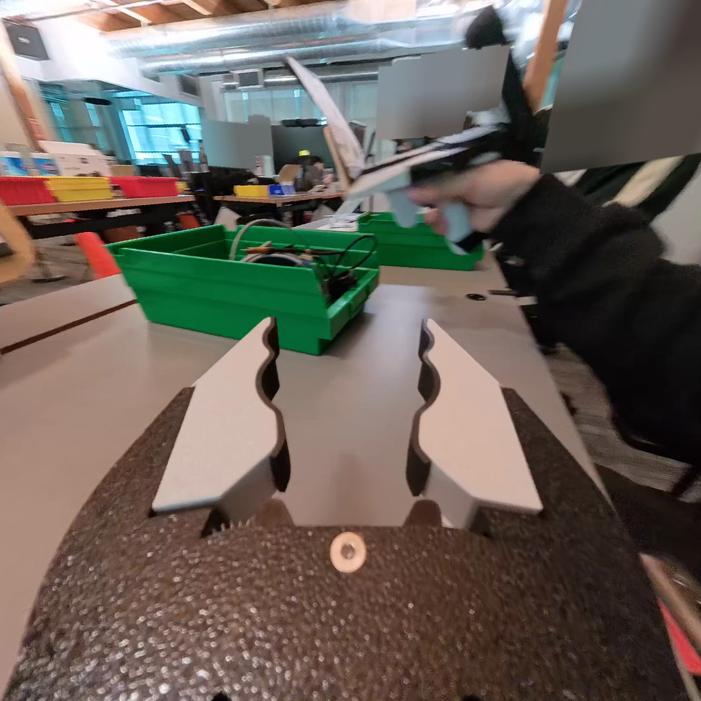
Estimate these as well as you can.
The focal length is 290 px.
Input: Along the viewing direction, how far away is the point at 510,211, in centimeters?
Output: ~29.7 cm
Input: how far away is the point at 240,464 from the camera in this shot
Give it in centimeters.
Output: ~6.8 cm
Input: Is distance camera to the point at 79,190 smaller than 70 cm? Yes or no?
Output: no
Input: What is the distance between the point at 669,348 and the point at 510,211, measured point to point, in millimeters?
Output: ~183 mm
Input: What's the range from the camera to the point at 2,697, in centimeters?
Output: ~11.6 cm
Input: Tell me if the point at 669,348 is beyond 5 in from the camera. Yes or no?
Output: yes
